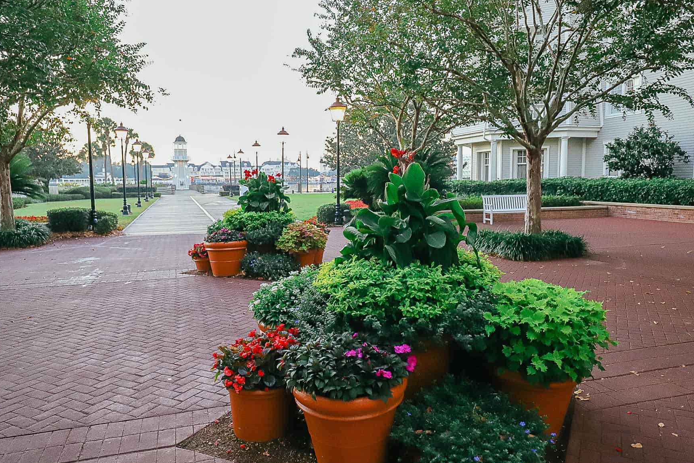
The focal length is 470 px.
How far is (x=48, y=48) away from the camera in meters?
8.30

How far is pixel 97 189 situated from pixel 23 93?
4552cm

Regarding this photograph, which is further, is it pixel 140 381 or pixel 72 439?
pixel 140 381

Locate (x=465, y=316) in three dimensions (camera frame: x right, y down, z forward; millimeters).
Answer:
(776, 560, 3119)

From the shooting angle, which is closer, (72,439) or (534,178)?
(72,439)

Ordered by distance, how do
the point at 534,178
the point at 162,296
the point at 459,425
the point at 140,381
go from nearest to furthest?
the point at 459,425 → the point at 140,381 → the point at 162,296 → the point at 534,178

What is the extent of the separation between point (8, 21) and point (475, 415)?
31.0ft

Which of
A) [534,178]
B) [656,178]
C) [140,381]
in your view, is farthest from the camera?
[656,178]

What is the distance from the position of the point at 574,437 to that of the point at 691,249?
31.8ft

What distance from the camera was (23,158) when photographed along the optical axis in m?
15.9

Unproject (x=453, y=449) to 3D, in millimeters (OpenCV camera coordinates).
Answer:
(573, 1173, 2543)

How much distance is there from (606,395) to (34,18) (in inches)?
379

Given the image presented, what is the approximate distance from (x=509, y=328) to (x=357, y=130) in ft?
94.4

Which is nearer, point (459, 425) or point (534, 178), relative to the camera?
point (459, 425)

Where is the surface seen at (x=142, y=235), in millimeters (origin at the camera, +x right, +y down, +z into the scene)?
(-7353, 145, 16864)

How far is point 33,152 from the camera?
43.4 m

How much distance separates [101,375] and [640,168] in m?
21.3

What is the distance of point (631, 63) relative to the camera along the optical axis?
926 centimetres

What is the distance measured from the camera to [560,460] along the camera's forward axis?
9.60ft

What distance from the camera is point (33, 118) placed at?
1352cm

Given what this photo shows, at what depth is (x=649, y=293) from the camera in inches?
276

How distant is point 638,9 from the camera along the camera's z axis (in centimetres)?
762

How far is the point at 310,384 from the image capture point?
2713 mm
